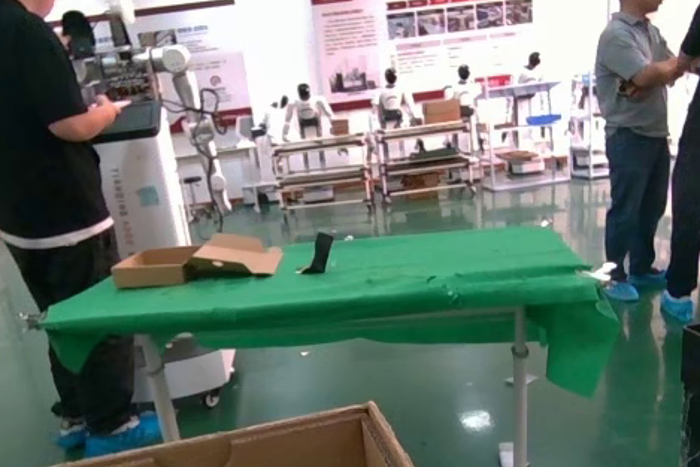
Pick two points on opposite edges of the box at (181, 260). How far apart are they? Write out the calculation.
Physical size ~ 43.4 cm
Endpoints: (113, 267), (281, 252)
Size in pixels = sqrt((281 - 113)**2 + (267 - 252)**2) = 169 px
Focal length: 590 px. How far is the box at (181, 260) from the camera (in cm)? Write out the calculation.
Distance from the camera = focal length * physical size / size in pixels = 590 * 43.4 / 169 = 151.5 cm
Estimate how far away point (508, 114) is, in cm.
601.6
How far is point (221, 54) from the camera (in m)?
5.961
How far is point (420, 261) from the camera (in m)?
1.351
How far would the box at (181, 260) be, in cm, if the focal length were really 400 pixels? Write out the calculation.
Distance from the camera = focal length * physical size / size in pixels = 400 * 43.4 / 169 = 102.7 cm
